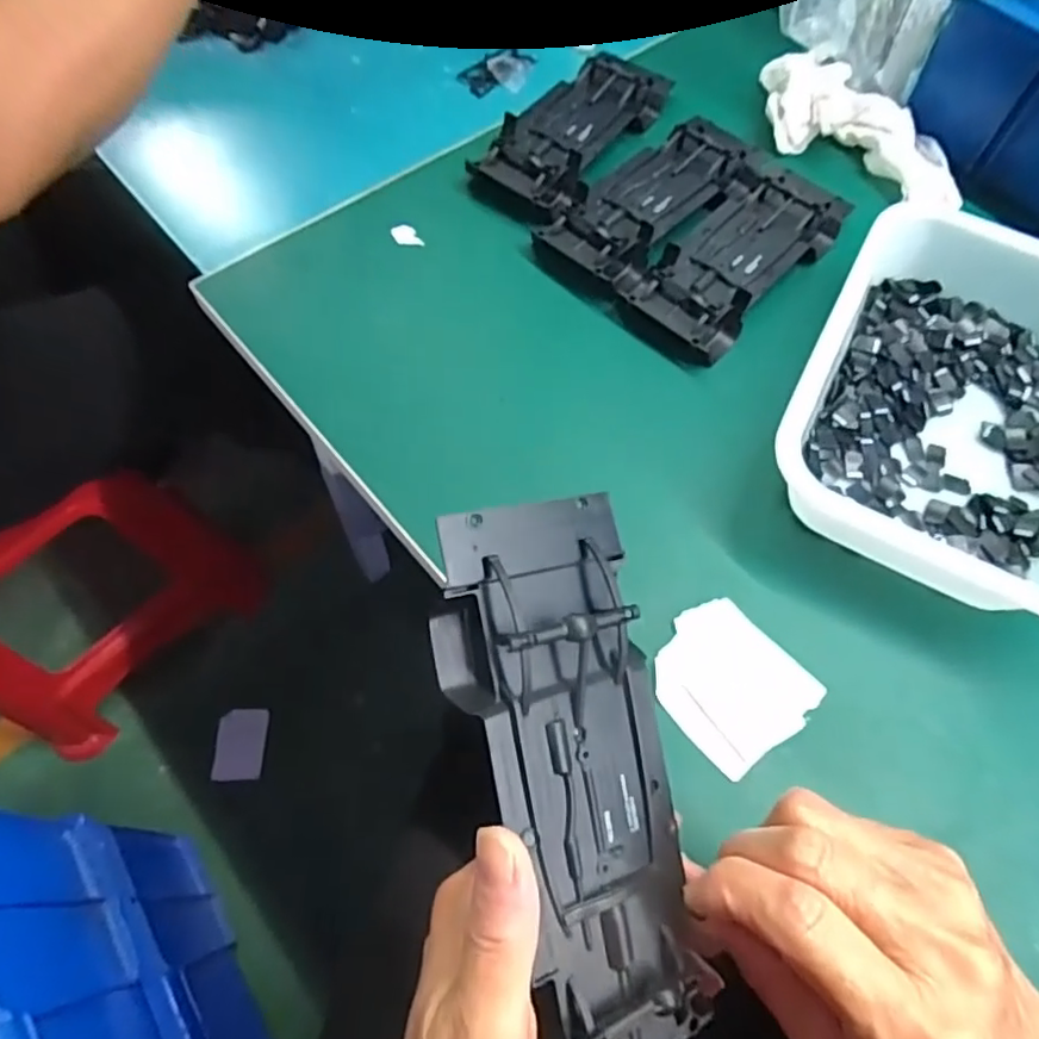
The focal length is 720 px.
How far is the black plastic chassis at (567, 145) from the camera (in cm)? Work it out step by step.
Endpoints: (632, 63), (506, 195)
Real size: about 13.8 cm
Size in pixels = sqrt((632 - 506)^2 + (195 - 63)^2) = 182 px
Depth = focal length * real size / size in pixels = 720 * 13.8 / 182 = 54.6 cm
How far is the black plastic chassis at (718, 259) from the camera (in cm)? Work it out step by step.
Endpoints: (817, 185), (662, 343)
Real size: about 15.5 cm
Size in pixels = sqrt((817 - 662)^2 + (343 - 185)^2) = 221 px
Depth = focal length * real size / size in pixels = 720 * 15.5 / 221 = 50.5 cm
